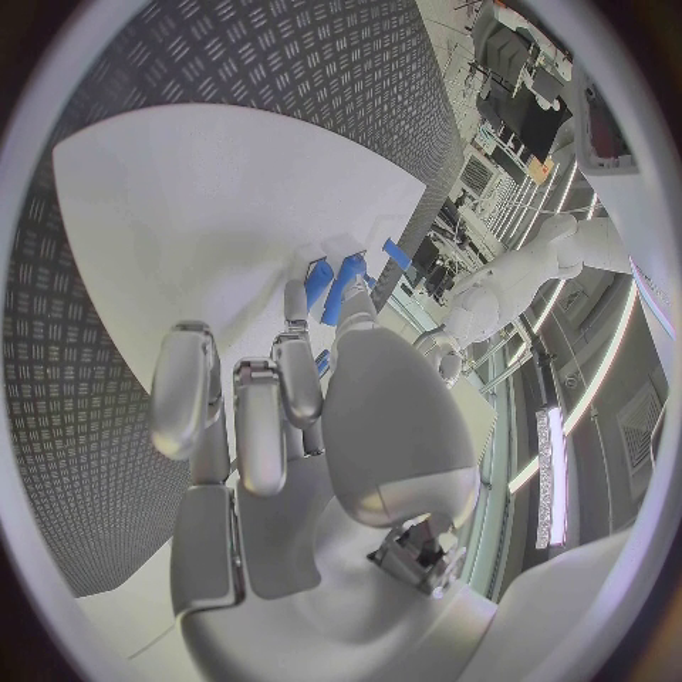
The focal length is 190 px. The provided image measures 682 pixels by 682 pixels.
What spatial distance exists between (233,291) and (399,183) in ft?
0.66

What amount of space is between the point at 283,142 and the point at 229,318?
85 mm

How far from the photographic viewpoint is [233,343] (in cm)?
12.5

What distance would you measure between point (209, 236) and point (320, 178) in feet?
0.23

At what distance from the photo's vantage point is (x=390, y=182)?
0.17m

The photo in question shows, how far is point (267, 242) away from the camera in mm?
99

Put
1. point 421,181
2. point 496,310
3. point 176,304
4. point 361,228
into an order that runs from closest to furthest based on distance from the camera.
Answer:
point 176,304
point 361,228
point 421,181
point 496,310

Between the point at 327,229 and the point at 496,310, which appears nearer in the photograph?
the point at 327,229

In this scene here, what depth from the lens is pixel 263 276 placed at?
0.11 m

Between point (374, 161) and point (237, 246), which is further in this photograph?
point (374, 161)

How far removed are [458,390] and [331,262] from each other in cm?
135.2

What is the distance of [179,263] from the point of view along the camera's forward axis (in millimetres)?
64

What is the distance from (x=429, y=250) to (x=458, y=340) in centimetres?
163.4

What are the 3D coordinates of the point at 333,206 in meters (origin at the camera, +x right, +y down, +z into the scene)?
(-0.001, -0.077, 0.125)

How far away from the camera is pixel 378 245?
24.5cm

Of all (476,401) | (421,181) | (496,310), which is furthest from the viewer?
(476,401)

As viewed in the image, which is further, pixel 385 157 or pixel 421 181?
pixel 421 181

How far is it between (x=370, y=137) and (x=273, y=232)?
0.299 ft

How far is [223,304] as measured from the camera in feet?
0.32

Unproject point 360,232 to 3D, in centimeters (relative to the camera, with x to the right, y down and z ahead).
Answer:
(2.6, -8.7, 18.0)

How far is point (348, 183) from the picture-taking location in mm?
122

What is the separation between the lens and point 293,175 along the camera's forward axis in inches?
3.32

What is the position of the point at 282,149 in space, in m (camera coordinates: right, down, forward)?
(-0.024, -0.071, 0.070)
